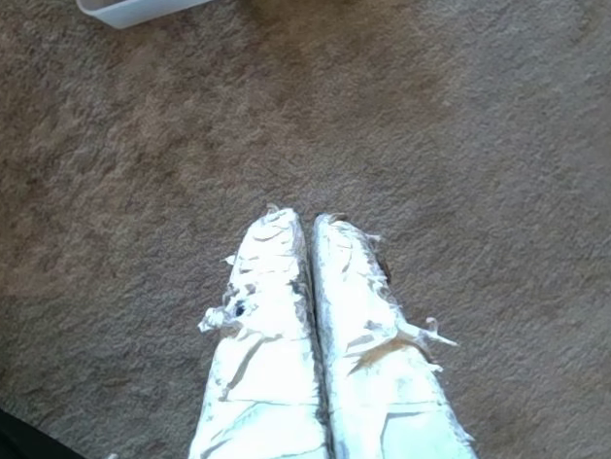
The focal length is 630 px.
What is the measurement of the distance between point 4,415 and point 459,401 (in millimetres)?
403

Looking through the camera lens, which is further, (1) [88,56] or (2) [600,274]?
(2) [600,274]

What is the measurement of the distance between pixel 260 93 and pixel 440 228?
20.4 centimetres

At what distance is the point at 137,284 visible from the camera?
558mm

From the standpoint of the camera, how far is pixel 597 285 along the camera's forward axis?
1.990 ft

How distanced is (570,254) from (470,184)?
11.7 cm

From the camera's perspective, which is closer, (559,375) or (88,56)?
(88,56)

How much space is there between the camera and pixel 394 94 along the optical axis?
22.78 inches

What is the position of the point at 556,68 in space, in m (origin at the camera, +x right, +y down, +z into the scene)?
(0.224, -0.144, 0.593)

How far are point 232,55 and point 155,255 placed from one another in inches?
7.53

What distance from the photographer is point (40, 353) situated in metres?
0.55

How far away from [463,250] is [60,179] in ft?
1.23

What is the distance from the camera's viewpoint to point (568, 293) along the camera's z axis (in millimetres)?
603

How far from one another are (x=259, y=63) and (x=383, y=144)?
0.13 metres

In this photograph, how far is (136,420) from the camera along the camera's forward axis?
0.56 m

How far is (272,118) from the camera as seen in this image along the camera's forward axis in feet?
1.86

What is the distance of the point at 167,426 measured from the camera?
56.4 cm

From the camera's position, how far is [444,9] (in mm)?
582

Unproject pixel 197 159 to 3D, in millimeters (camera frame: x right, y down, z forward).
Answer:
(-99, -62, 561)

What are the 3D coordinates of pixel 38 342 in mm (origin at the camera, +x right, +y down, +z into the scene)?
(-248, 105, 551)
